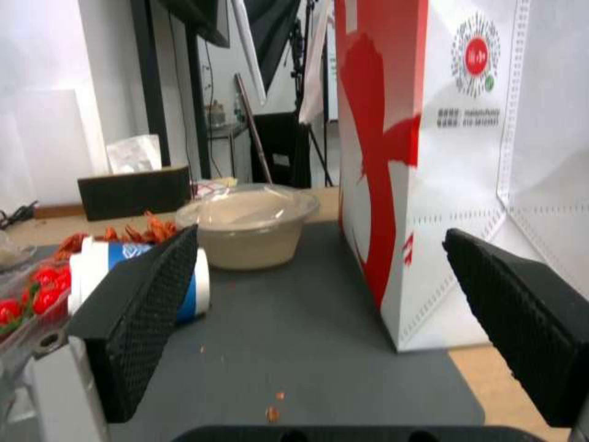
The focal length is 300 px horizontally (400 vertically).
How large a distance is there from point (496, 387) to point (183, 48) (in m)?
1.497

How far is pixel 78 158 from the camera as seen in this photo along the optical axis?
739 millimetres

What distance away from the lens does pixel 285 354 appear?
284 mm

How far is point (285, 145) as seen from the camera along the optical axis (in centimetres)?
270.7

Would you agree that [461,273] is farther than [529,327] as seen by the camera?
Yes

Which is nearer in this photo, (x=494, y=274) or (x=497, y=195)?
(x=494, y=274)

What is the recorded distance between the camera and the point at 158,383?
26.4 cm

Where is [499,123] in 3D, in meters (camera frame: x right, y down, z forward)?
(0.156, -0.056, 0.226)

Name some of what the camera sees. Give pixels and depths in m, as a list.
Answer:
- bag (430, 160): 0.229 m

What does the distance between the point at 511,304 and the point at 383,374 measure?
0.181 meters

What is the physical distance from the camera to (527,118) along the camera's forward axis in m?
0.224

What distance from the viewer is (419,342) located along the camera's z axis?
0.863 ft

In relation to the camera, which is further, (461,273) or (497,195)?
(497,195)

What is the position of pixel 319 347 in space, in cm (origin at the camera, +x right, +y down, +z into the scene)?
(2.3, 9.2, 28.8)

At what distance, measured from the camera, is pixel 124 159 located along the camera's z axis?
2.291 ft

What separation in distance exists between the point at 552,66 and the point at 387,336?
0.688ft

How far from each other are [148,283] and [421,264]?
0.716 feet

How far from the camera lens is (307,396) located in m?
0.241
